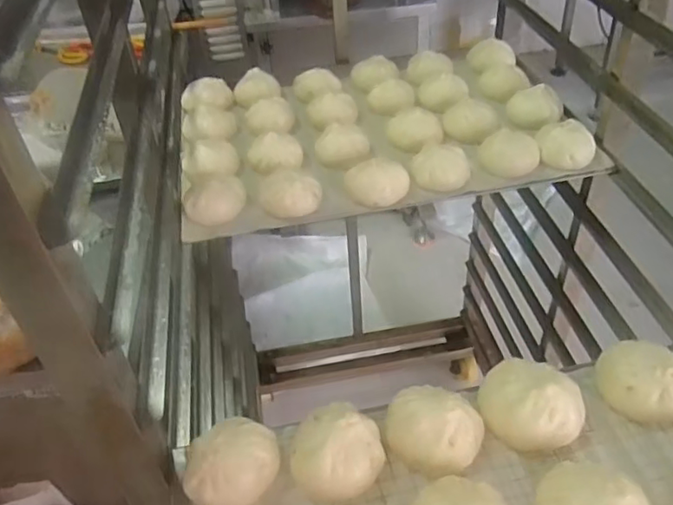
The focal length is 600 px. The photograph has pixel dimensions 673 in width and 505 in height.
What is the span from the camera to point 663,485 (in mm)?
473

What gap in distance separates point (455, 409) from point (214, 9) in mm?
1586

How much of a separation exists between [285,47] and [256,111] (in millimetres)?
991

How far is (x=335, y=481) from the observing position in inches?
18.61

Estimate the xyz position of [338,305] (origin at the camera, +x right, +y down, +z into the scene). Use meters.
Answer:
(0.008, 0.190, 2.135)

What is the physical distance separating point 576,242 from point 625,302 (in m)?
0.167

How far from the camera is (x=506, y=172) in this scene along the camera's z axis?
813 millimetres

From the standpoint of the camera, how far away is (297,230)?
83.52 inches

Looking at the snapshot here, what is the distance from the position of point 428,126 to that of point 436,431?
521mm

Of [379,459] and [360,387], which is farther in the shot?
[360,387]

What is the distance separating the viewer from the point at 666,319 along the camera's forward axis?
74.1 cm

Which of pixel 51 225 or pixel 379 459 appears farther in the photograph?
pixel 379 459

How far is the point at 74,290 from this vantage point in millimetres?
368

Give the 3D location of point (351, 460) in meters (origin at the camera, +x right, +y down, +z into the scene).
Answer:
(0.012, 0.165, 0.477)

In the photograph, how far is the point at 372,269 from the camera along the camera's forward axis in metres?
2.126

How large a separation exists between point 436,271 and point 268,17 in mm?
1030

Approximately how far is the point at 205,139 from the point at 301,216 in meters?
0.205

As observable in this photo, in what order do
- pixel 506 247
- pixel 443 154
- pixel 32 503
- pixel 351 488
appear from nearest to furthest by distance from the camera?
pixel 351 488
pixel 443 154
pixel 32 503
pixel 506 247

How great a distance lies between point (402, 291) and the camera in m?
2.169

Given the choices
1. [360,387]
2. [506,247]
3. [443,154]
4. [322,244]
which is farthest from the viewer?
[322,244]

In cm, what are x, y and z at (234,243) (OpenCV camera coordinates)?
(-36.6, -3.3, 215.3)

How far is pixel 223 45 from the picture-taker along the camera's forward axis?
1820mm

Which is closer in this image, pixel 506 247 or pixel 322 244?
pixel 506 247
